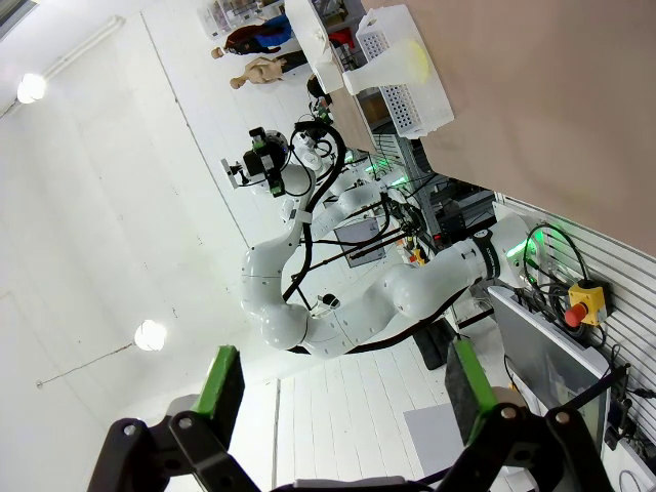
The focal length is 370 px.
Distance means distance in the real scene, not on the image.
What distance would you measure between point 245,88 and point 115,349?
12.605 feet

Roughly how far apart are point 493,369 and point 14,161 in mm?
5970

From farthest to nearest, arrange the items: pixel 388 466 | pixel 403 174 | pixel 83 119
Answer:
pixel 83 119 > pixel 388 466 > pixel 403 174

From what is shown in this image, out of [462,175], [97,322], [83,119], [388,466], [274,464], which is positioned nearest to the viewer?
[462,175]

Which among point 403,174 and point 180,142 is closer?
point 403,174

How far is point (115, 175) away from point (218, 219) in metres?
1.486

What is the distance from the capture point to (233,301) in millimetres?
4790

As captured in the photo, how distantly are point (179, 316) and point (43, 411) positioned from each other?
2318 millimetres

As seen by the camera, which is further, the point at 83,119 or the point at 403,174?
the point at 83,119

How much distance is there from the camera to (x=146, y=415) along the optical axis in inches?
150.53

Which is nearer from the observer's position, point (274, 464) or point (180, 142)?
point (274, 464)

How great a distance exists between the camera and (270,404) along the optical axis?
3345mm

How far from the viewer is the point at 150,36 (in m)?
3.595

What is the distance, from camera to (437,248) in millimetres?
1963

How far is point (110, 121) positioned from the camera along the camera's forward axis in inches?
151.35

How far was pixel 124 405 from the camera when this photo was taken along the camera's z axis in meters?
4.105

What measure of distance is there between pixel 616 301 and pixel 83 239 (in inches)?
209.19

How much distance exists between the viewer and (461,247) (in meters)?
0.876

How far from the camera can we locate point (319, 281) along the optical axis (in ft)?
14.663

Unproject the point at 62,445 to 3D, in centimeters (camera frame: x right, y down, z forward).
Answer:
(-283.2, 204.9, 279.5)

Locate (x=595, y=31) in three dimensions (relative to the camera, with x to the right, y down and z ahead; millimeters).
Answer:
(266, -221, 254)

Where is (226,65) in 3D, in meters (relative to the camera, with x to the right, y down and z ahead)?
(-1.222, -2.199, 3.886)

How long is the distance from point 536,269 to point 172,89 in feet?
14.260
